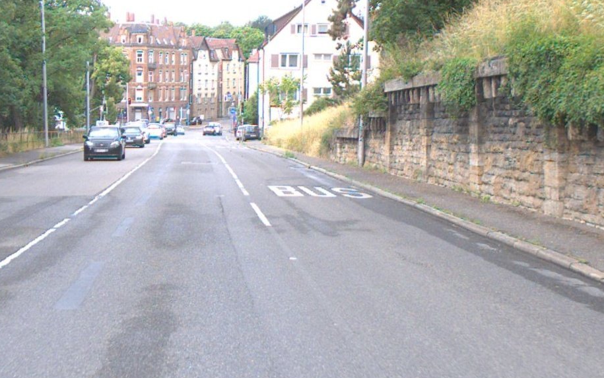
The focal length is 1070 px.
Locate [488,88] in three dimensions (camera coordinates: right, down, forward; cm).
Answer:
(375, -193, 2174)

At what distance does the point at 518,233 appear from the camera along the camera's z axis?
50.5ft

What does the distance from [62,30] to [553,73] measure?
6213 centimetres

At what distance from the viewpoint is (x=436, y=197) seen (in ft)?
73.0

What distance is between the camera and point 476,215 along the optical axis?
18178 millimetres

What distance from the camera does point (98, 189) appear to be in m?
24.7

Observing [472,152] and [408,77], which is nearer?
[472,152]

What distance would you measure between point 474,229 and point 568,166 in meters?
1.91

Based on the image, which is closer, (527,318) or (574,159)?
(527,318)

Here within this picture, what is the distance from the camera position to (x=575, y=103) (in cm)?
1605

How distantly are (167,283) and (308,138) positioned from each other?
46842 mm

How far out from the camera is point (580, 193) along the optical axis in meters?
17.0

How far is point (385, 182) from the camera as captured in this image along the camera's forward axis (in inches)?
1077

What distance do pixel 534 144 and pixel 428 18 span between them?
1889cm

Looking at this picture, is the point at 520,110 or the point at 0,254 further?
the point at 520,110

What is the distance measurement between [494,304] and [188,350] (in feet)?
11.5

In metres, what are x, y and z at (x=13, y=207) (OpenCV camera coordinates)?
(-5.32, 0.32, 19.40)

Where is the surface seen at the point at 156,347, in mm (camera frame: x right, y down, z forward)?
(-990, 1029, 7259)

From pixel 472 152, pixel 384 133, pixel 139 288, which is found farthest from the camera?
pixel 384 133

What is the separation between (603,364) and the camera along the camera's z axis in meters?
7.39

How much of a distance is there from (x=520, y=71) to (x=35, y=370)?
14.0 meters

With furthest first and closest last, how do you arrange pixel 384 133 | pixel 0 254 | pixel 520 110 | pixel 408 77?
pixel 384 133, pixel 408 77, pixel 520 110, pixel 0 254

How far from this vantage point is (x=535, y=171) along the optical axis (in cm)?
1926
